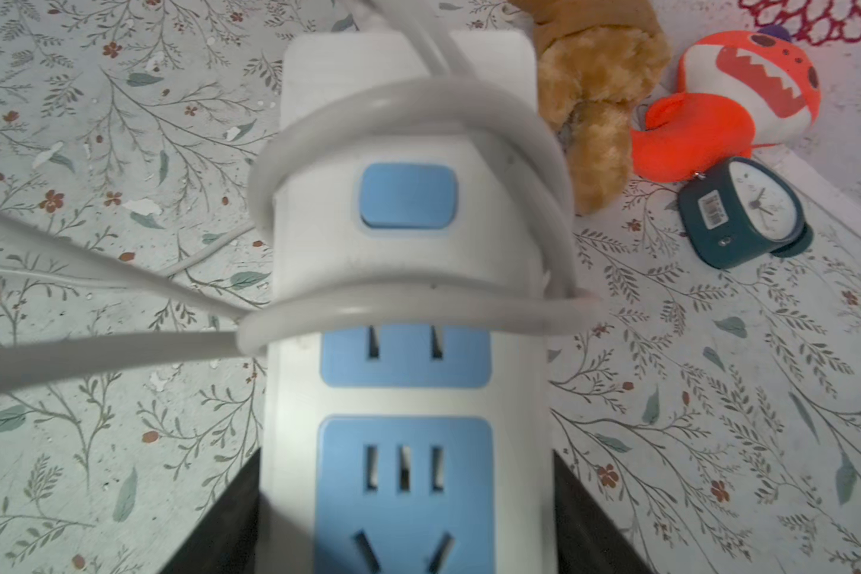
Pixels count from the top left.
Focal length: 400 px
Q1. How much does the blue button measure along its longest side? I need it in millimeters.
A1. ~19 mm

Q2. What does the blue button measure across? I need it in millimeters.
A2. ~12 mm

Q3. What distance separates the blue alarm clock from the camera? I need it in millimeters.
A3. ~353 mm

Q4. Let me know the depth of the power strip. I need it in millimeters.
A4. ~72 mm

